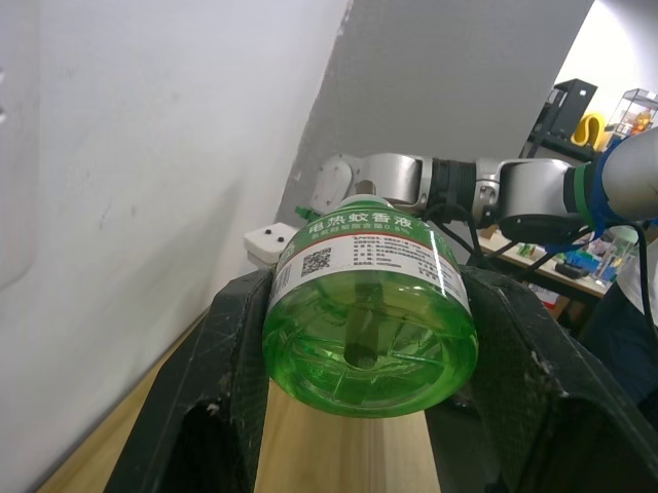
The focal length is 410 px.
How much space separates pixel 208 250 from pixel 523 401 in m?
0.38

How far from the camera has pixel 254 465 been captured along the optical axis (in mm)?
70

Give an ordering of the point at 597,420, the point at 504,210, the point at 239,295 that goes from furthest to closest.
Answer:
the point at 504,210 → the point at 239,295 → the point at 597,420

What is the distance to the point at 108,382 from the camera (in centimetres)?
30.4

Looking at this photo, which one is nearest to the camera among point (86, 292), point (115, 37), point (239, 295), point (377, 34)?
point (239, 295)

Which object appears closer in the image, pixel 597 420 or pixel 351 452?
pixel 597 420

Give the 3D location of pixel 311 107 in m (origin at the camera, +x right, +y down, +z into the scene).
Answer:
(-0.024, -0.223, 0.679)

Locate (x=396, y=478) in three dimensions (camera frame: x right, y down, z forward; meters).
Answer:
(0.065, 0.216, 0.363)

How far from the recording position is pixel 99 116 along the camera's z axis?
0.18 metres

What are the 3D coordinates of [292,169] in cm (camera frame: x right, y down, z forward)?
(-5.8, -12.5, 71.8)

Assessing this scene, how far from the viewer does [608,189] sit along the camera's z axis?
11.39 inches

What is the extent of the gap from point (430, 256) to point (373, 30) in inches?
26.39

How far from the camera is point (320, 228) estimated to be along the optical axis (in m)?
0.09

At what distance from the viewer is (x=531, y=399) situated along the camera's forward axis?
0.06m

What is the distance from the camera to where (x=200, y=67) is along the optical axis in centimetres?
24.9

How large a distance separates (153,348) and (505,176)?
1.140 ft

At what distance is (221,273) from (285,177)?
24.2cm

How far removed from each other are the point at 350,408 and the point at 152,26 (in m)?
0.19

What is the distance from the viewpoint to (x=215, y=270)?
47.2 cm

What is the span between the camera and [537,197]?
0.33 meters

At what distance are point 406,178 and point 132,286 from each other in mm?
233

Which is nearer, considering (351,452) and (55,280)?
(55,280)
